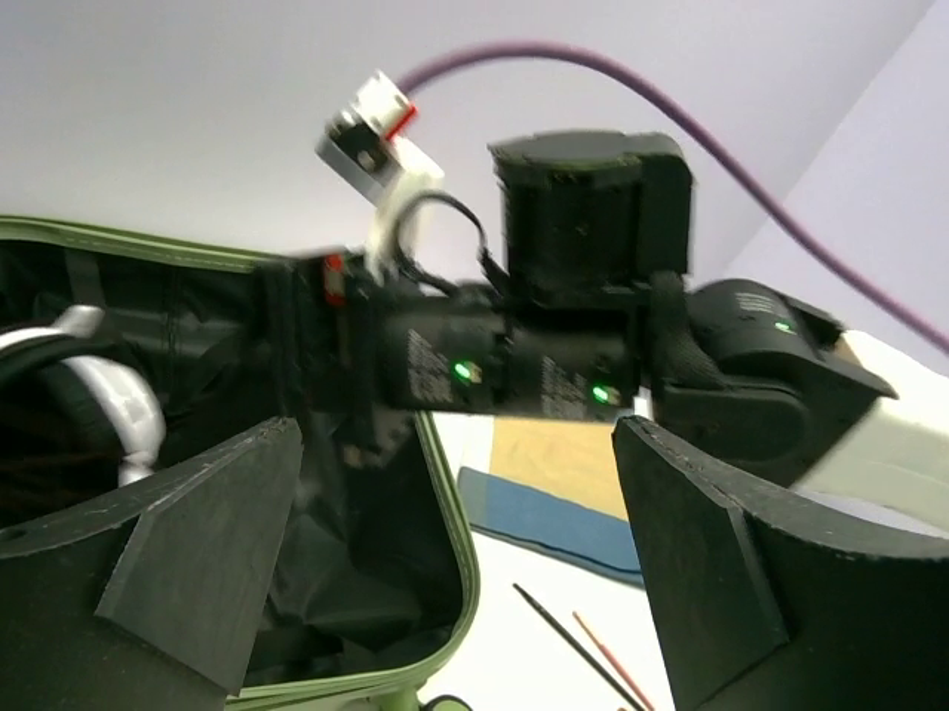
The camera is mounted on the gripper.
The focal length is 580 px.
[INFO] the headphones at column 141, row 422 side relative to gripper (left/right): left
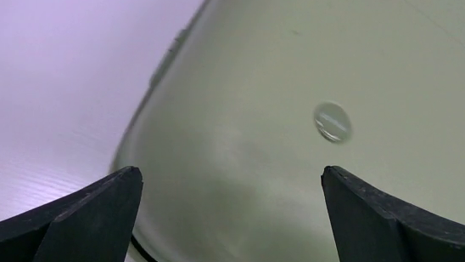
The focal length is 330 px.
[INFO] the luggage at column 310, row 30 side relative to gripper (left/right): right
